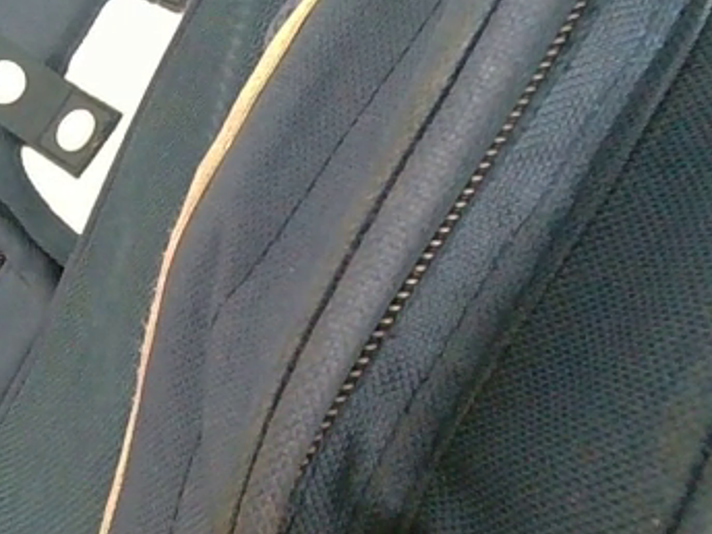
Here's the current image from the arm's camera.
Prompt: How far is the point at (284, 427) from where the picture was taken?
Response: 79 millimetres

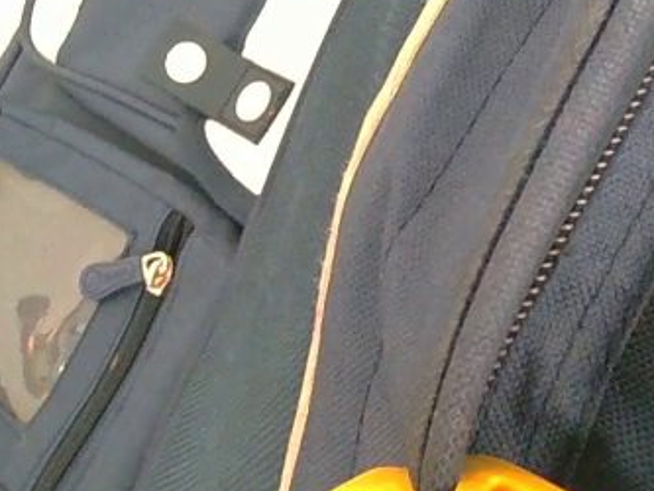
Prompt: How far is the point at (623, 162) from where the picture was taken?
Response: 85 millimetres

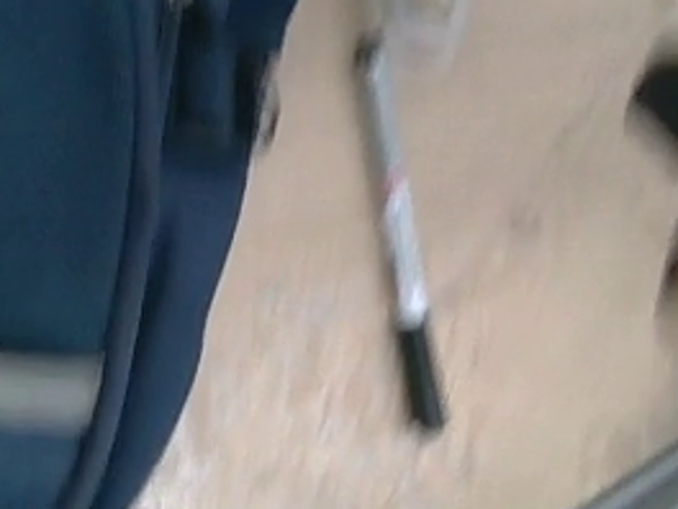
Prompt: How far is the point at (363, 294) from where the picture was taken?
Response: 361 millimetres

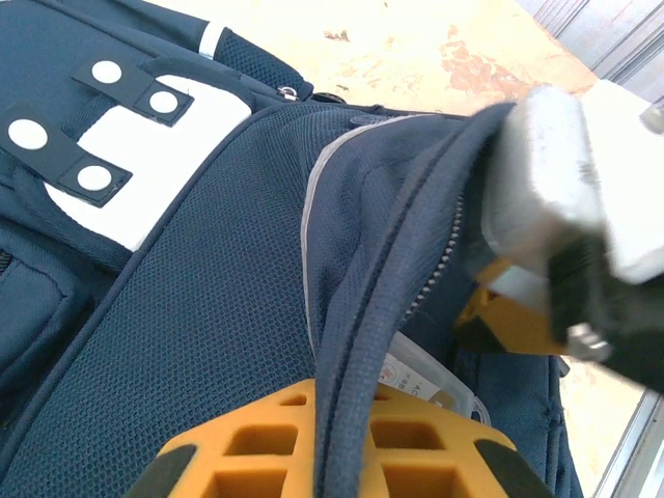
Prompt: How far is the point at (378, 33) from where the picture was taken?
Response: 443 millimetres

